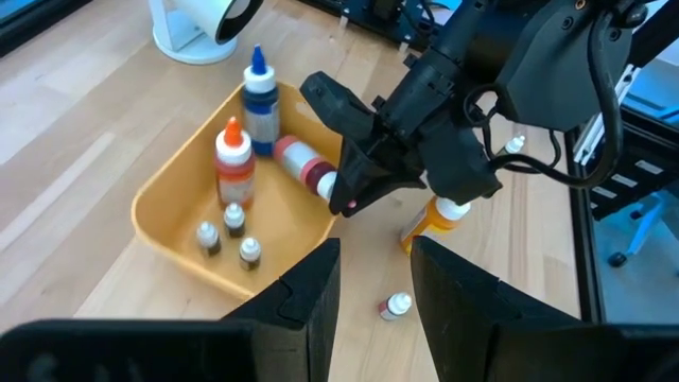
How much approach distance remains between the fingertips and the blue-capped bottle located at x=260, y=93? 8.7 inches
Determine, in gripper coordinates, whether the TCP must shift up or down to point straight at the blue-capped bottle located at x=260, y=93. Up
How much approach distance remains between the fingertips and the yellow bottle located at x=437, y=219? 7.8 inches
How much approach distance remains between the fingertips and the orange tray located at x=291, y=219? 9.1 inches
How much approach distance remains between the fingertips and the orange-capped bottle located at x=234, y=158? 6.9 inches
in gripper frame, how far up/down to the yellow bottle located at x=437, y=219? 3.0 inches down
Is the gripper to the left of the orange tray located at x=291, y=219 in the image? Nope
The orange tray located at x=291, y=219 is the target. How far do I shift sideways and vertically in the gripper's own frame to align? 2.5 inches left, 3.6 inches down
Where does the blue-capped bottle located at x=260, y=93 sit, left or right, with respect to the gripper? Left
